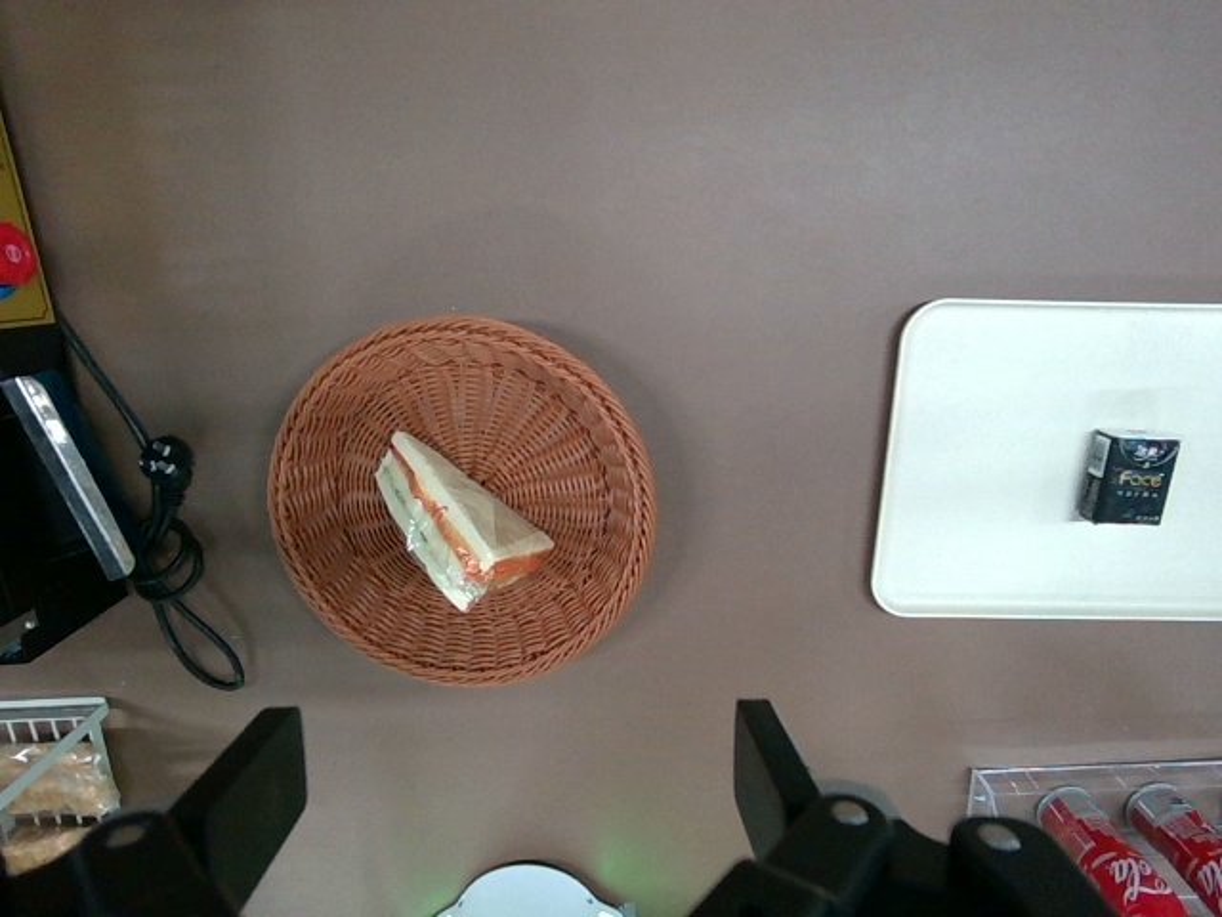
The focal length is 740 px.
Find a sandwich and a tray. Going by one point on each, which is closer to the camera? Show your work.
Sandwich: at (459, 522), depth ≈ 51.9 cm
Tray: at (993, 478), depth ≈ 61.0 cm
Comparison: 51.9 < 61.0
Closer: sandwich
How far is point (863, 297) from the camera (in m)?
0.57
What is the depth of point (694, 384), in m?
0.59
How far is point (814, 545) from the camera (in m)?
0.63
